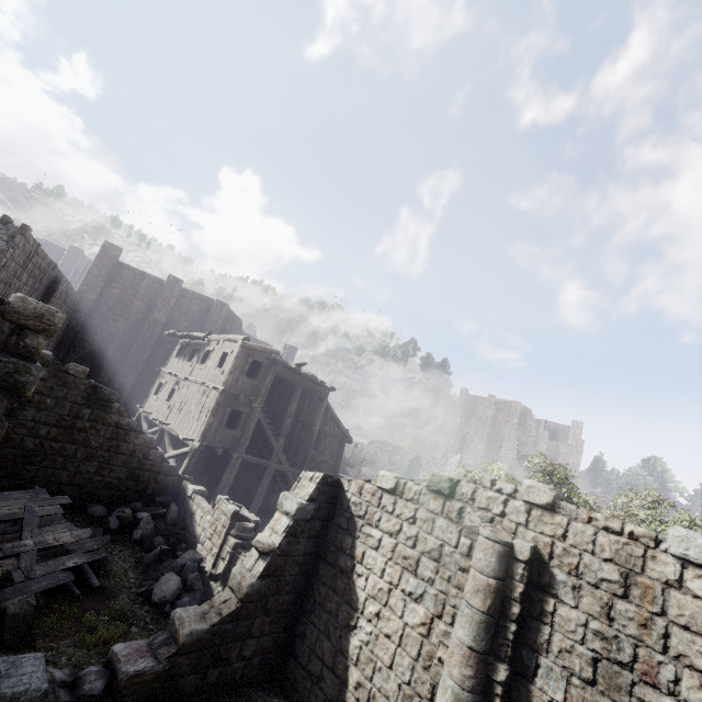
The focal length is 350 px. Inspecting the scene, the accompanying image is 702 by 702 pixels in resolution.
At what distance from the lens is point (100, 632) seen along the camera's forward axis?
830 cm

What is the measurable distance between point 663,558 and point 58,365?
1754 cm

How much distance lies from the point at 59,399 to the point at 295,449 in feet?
45.6

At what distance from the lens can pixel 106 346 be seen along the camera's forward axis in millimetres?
27953

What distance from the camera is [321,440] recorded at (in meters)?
25.3

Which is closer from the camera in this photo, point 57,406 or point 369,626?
point 369,626

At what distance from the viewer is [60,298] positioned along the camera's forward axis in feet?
68.9

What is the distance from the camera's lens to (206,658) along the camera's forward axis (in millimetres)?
7766

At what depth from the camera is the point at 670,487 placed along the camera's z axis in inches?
2500

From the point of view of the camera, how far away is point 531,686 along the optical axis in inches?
240

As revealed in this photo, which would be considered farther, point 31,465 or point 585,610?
point 31,465

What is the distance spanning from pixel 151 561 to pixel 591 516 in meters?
13.2

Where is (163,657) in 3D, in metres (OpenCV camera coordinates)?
(-3.79, 6.22, 7.12)

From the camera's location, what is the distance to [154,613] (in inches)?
394

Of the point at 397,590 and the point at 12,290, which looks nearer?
the point at 397,590

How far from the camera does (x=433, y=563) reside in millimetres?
7906

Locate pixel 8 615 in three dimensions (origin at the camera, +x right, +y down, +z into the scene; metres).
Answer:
(-7.18, 5.55, 7.36)

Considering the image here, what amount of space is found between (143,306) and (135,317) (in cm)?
109

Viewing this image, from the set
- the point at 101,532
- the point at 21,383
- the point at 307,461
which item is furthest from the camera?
the point at 307,461

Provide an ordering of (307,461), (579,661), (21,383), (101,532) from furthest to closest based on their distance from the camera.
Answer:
(307,461) → (101,532) → (579,661) → (21,383)

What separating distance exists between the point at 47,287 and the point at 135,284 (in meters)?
11.7

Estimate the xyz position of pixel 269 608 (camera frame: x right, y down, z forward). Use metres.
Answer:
(-2.07, 6.53, 8.91)

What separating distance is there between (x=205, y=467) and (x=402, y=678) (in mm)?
15201
